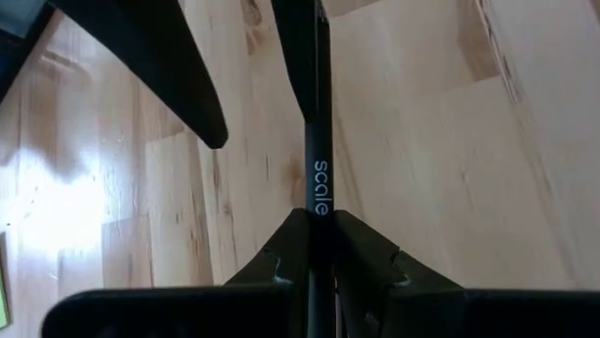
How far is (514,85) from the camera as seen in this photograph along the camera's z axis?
0.156m

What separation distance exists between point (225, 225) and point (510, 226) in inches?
6.03

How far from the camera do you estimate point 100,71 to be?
255 millimetres

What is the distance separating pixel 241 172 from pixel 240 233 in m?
0.037

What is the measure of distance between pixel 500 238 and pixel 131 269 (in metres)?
0.222

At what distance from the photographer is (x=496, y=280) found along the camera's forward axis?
14.6cm

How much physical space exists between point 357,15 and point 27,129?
29.0cm

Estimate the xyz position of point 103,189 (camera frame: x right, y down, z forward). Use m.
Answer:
(-0.146, 0.015, 0.234)

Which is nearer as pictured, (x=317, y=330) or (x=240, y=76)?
(x=317, y=330)

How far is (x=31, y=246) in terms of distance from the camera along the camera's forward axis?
0.250 meters

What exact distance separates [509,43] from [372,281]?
15.8cm

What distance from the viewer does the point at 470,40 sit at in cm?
16.6

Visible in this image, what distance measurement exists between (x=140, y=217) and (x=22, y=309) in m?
0.130

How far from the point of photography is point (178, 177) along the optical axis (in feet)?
0.700

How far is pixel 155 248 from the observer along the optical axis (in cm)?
21.1

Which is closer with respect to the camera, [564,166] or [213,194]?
[564,166]

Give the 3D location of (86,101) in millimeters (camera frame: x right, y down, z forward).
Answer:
(-173, -55, 255)

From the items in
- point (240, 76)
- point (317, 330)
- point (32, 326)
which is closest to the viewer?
point (317, 330)

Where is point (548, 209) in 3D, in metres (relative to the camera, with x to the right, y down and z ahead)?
(0.113, 0.018, 0.143)

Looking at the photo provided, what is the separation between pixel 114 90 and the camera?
9.72 inches

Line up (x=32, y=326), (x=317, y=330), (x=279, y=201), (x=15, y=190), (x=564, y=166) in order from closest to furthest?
(x=317, y=330), (x=564, y=166), (x=279, y=201), (x=32, y=326), (x=15, y=190)

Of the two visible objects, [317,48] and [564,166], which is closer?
[317,48]

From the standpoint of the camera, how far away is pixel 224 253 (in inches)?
7.62
